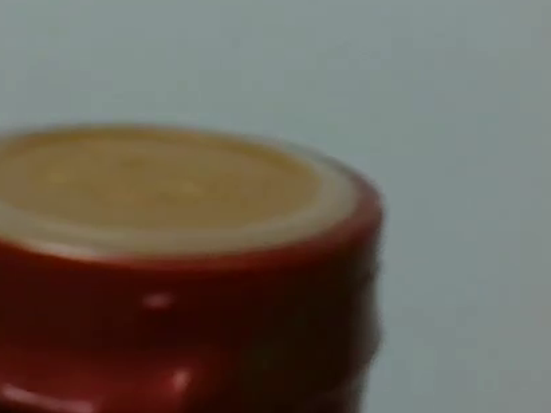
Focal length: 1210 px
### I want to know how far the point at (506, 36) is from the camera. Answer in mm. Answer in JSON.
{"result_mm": 411}

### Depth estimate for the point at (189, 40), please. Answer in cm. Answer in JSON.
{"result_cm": 38.1}

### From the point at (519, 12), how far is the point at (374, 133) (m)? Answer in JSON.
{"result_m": 0.060}

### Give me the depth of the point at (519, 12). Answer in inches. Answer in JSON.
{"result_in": 16.1}

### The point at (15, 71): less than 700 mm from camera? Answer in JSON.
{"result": true}

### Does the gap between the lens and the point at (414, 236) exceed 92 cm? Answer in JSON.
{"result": false}

